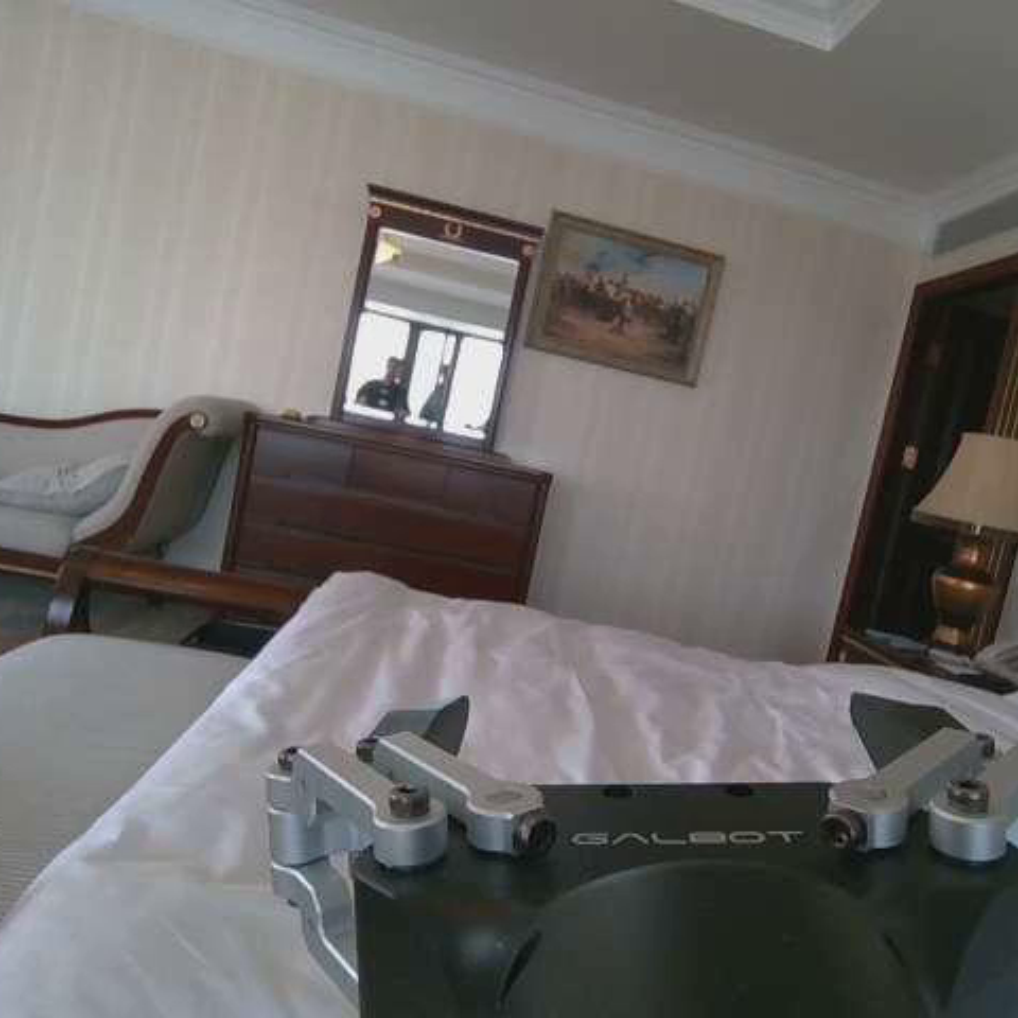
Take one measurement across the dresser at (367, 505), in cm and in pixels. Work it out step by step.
Actual size ≈ 112.6 cm
Edges: (237, 491), (538, 524)
Size in the image = √((538 − 237)² + (524 − 491)²) = 303 px
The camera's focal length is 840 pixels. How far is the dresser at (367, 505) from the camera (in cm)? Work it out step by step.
Depth = focal length × actual size / size in the image = 840 × 112.6 / 303 = 312.2 cm
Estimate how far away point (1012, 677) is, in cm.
235.3
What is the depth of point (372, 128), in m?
3.466
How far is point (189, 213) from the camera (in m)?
3.373
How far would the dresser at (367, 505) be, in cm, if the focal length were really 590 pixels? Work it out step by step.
Depth = focal length × actual size / size in the image = 590 × 112.6 / 303 = 219.3 cm
